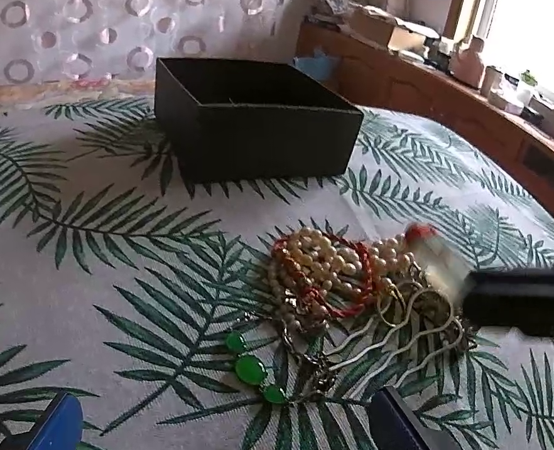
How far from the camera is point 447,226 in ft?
0.954

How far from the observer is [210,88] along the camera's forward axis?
333 mm

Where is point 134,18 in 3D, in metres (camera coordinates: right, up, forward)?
(-0.695, 1.120, 1.729)

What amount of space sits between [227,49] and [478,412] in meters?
2.221

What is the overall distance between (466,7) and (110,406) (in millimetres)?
2273

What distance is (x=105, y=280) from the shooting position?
0.170 meters

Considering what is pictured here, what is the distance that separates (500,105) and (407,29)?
622 millimetres

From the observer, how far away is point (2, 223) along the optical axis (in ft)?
0.610

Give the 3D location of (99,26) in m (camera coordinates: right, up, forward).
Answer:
(-0.858, 1.074, 1.661)

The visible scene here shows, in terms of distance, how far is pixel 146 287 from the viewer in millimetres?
173

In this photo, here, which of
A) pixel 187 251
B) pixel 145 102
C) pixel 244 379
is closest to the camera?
pixel 244 379

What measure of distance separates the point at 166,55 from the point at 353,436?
7.107 feet

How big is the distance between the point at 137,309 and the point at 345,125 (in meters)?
0.194

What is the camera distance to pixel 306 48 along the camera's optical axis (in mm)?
2157

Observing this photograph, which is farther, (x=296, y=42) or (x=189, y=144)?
(x=296, y=42)

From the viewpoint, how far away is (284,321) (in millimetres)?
174

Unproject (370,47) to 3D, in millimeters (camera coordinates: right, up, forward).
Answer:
(478, 892, 1746)

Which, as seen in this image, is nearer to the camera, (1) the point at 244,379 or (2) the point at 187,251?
(1) the point at 244,379

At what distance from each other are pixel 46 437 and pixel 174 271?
11.8cm

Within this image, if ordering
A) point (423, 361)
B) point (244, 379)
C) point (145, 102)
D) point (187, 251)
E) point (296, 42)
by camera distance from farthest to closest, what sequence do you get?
point (296, 42) → point (145, 102) → point (187, 251) → point (423, 361) → point (244, 379)

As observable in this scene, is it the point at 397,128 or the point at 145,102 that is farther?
the point at 397,128

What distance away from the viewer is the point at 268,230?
0.229m

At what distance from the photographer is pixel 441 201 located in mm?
323
